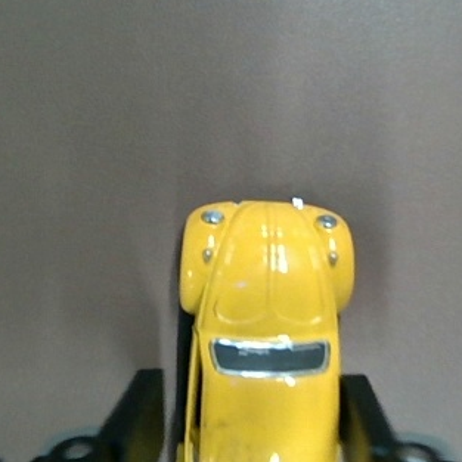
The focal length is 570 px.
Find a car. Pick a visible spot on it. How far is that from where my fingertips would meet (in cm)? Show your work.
Where the fingertips would meet: at (255, 402), depth ≈ 16.4 cm
Car: at (263, 354), depth ≈ 13.1 cm
Ahead = object depth - fingertip depth = 13.1 - 16.4 = -3.3 cm
Right of the fingertips ≈ 0.4 cm
Down from the fingertips ≈ -2.3 cm
Total distance = √(ahead² + right² + down²) = √((-3.3)² + 0.4² + (-2.3)²) = 4.0 cm
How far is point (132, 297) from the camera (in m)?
0.16
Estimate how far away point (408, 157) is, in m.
0.17
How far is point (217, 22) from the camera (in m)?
0.17
